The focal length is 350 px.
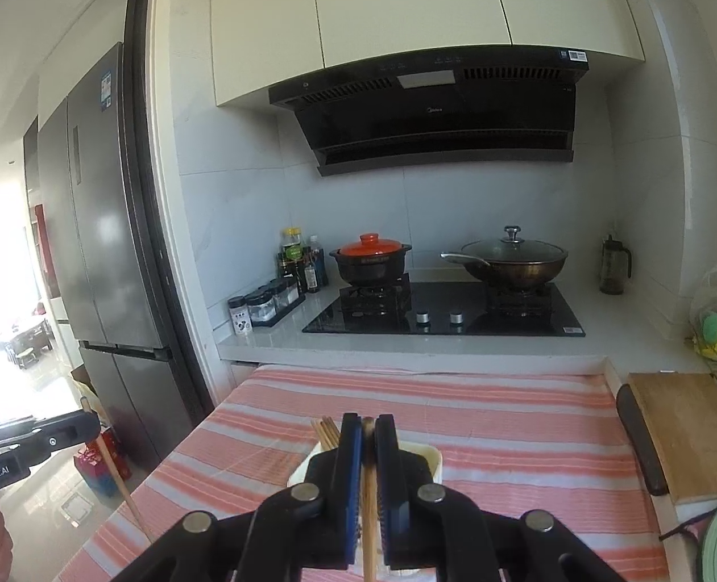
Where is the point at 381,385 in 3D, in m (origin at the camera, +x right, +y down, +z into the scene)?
(0.051, 0.209, 0.750)

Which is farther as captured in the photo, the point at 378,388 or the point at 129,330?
the point at 129,330

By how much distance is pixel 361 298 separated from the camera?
105.8 cm

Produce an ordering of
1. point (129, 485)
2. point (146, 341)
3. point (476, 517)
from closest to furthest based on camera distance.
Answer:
point (476, 517) < point (146, 341) < point (129, 485)

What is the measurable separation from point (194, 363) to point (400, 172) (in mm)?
944

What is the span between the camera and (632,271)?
0.865 meters

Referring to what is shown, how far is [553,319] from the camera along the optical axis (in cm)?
81.6

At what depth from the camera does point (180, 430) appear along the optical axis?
111.1cm

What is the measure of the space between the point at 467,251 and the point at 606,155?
26.95 inches

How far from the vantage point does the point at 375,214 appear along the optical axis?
51.24 inches

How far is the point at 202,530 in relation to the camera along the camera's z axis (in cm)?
5.7

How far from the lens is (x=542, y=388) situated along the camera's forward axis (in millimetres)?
640

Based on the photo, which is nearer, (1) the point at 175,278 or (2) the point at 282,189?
(1) the point at 175,278

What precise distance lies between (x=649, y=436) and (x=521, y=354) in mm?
351

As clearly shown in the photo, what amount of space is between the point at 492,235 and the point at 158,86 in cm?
117.3

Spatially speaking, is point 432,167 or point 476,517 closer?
point 476,517

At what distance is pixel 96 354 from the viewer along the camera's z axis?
1.215 metres

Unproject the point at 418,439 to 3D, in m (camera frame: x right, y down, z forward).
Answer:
(0.105, 0.259, 0.567)

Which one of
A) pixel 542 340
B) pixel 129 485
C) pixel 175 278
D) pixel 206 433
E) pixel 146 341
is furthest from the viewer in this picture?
pixel 129 485

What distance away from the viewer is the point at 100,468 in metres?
1.257

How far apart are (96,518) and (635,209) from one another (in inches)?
103.37

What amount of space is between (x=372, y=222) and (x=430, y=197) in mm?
241

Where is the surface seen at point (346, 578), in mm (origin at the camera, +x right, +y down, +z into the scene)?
(-17, 352, 322)
